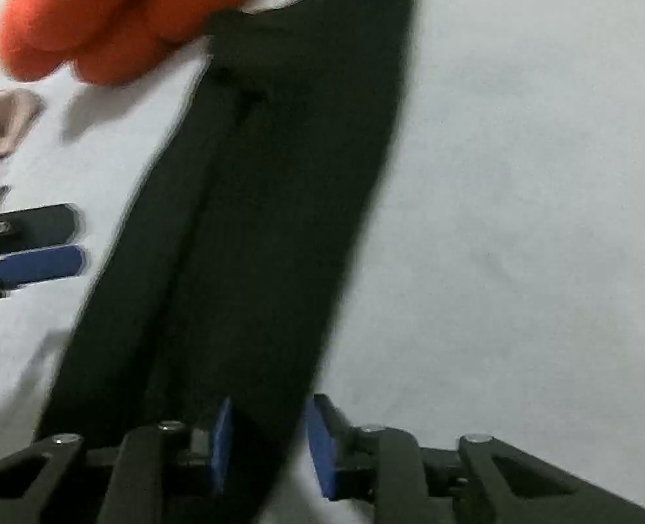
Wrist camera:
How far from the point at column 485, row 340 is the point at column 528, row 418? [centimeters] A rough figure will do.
3 cm.
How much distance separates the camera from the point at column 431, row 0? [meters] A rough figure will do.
0.29 m.
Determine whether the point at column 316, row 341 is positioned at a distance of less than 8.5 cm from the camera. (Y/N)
N.
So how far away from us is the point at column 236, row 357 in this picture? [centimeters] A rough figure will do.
18 cm.
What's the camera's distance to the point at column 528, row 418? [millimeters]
123 mm.
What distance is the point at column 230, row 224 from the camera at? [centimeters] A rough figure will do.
24 cm.
